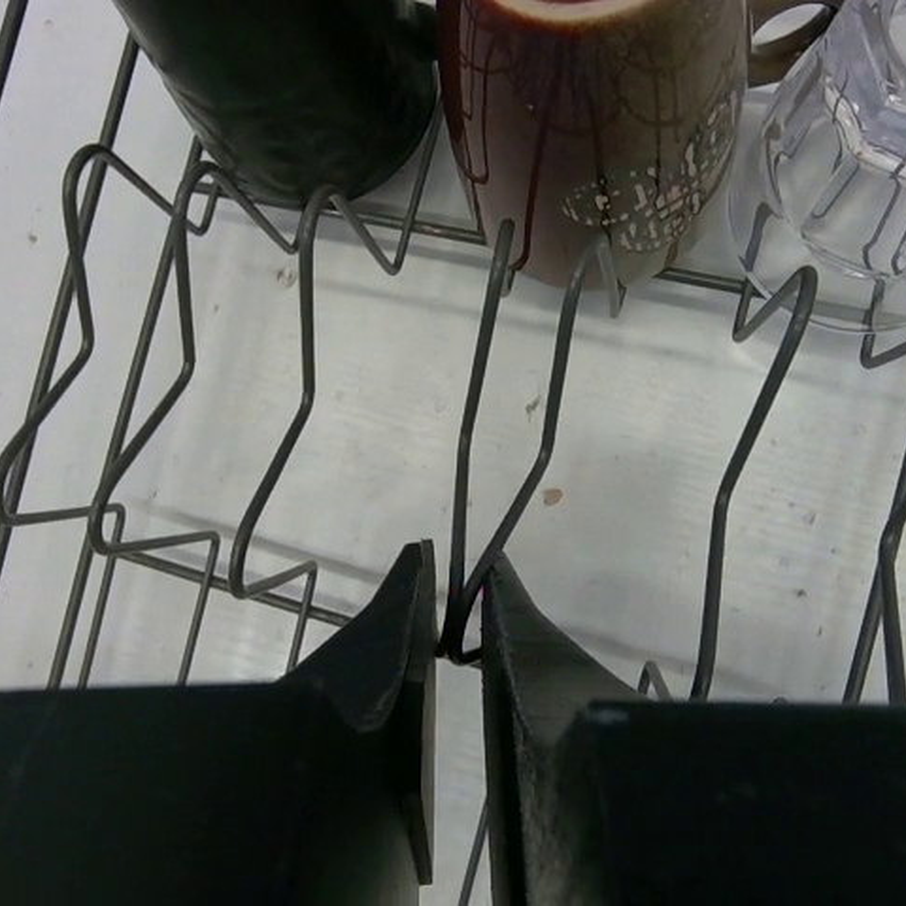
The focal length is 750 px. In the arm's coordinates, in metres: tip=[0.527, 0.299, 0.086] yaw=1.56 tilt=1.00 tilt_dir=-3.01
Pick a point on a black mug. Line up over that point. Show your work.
Black mug: at (304, 95)
Spot straight below the gripper: (509, 552)
Error right in the picture: about -0.039 m
Error up in the picture: about 0.108 m
Picture right, in the arm's axes = (cos(yaw), sin(yaw)) = (cos(1.56), sin(1.56)) = (0.011, 1.000)
Picture up, in the arm's axes = (-sin(yaw), cos(yaw)) = (-1.000, 0.011)
Move = error right * picture right + error up * picture up = -0.039 * (0.011, 1.000) + 0.108 * (-1.000, 0.011) = (-0.108, -0.038) m
Goal = tip + move = (0.527, 0.299) + (-0.108, -0.038) = (0.419, 0.261) m
Distance to move = sqrt((-0.108)^2 + (-0.038)^2) = 0.114 m
Lined up to begin with (within 0.02 m)? 0.114 >= 0.02, so no
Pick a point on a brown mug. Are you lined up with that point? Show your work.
Brown mug: at (593, 108)
Spot straight below the gripper: (509, 552)
Error right in the picture: about 0.029 m
Error up in the picture: about 0.080 m
Picture right, in the arm's axes = (cos(yaw), sin(yaw)) = (cos(1.56), sin(1.56)) = (0.011, 1.000)
Picture up, in the arm's axes = (-sin(yaw), cos(yaw)) = (-1.000, 0.011)
Move = error right * picture right + error up * picture up = 0.029 * (0.011, 1.000) + 0.080 * (-1.000, 0.011) = (-0.080, 0.030) m
Goal = tip + move = (0.527, 0.299) + (-0.080, 0.030) = (0.447, 0.329) m
Distance to move = sqrt((-0.080)^2 + 0.030^2) = 0.085 m
Lined up (within 0.02 m)? 0.085 >= 0.02, so no
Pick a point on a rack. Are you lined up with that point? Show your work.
Rack: at (208, 187)
Spot straight below the gripper: (509, 552)
Error right in the picture: about -0.097 m
Error up in the picture: about 0.117 m
Picture right, in the arm's axes = (cos(yaw), sin(yaw)) = (cos(1.56), sin(1.56)) = (0.011, 1.000)
Picture up, in the arm's axes = (-sin(yaw), cos(yaw)) = (-1.000, 0.011)
Move = error right * picture right + error up * picture up = -0.097 * (0.011, 1.000) + 0.117 * (-1.000, 0.011) = (-0.118, -0.096) m
Goal = tip + move = (0.527, 0.299) + (-0.118, -0.096) = (0.409, 0.203) m
Distance to move = sqrt((-0.118)^2 + (-0.096)^2) = 0.152 m
Lined up (within 0.02 m)? 0.152 >= 0.02, so no
